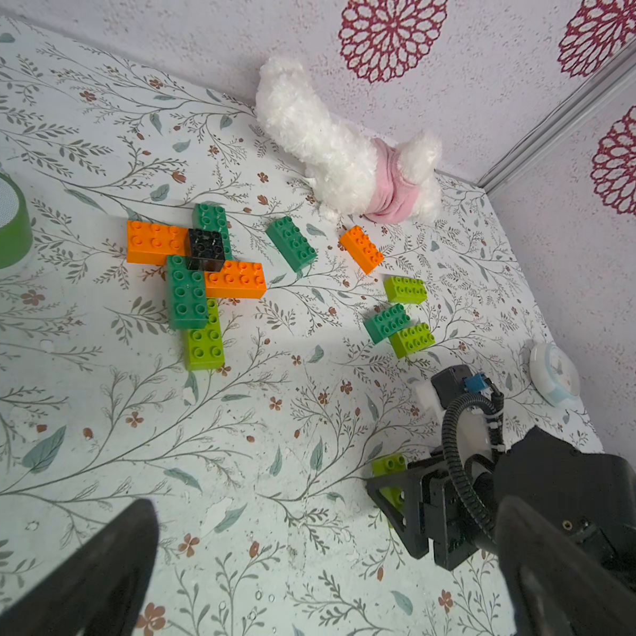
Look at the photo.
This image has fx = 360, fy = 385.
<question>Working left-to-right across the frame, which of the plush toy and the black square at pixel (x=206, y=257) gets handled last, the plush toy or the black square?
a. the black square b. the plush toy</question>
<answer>b</answer>
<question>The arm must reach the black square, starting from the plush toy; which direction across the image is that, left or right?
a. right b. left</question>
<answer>b</answer>
